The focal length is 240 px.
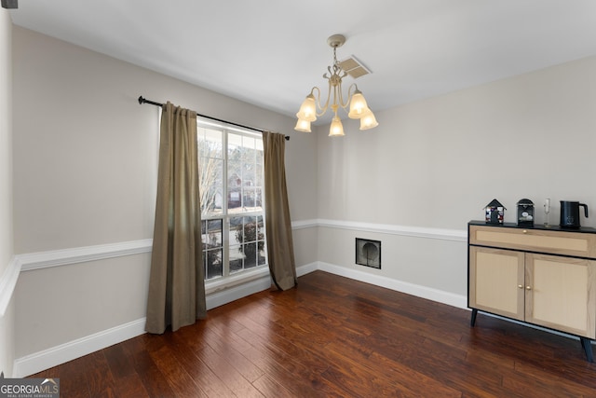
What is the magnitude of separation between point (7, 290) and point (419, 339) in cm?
299

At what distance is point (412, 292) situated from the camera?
3.28 meters

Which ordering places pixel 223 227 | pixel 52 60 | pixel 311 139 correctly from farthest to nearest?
1. pixel 311 139
2. pixel 223 227
3. pixel 52 60

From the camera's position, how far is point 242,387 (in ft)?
5.65

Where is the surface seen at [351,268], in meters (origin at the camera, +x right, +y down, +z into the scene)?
(0.86, 1.13, 3.93)

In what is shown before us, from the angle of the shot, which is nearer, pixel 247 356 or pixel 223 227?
pixel 247 356

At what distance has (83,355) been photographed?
2035 mm

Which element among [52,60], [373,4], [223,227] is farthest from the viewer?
[223,227]

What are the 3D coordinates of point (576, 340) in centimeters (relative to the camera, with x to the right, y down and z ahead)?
(257, 131, 225)

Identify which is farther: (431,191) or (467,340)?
(431,191)

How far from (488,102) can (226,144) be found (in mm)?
3084

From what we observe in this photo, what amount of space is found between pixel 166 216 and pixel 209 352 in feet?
4.27

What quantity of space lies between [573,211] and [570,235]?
25 cm

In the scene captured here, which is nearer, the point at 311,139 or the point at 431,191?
the point at 431,191

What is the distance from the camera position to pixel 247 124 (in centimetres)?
330

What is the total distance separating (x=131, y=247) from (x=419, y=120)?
3.63 meters

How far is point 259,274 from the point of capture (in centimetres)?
343

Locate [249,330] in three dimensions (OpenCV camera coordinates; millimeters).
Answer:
(-490, 1316, 2441)

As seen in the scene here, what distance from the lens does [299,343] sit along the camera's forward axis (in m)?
2.22

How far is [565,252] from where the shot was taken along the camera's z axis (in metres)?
2.06

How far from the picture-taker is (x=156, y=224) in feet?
7.77

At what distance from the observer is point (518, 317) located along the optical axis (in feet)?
7.38

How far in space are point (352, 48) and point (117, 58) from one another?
214 cm
